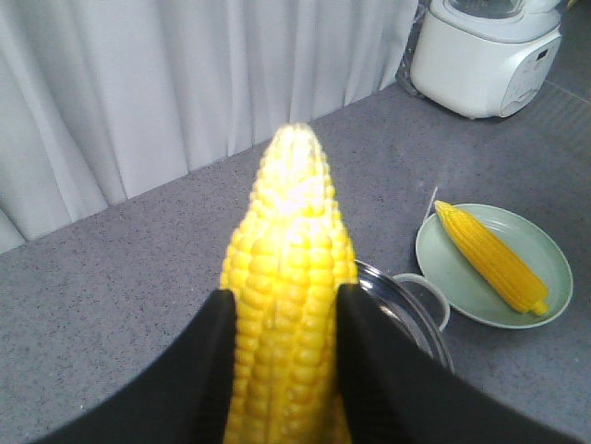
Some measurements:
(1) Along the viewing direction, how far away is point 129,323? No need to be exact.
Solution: Approximately 0.56 meters.
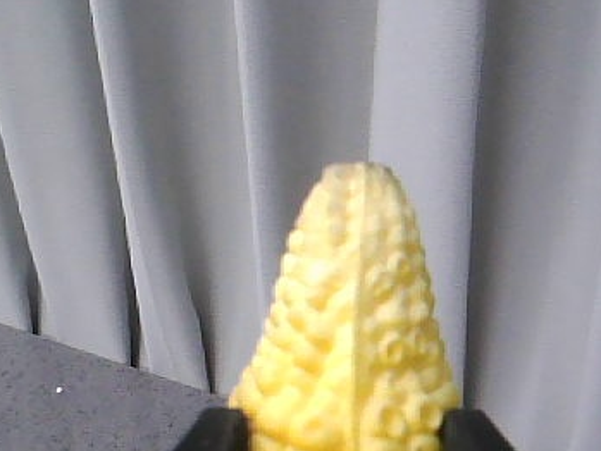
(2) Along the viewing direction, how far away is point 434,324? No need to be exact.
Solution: Approximately 0.11 meters.
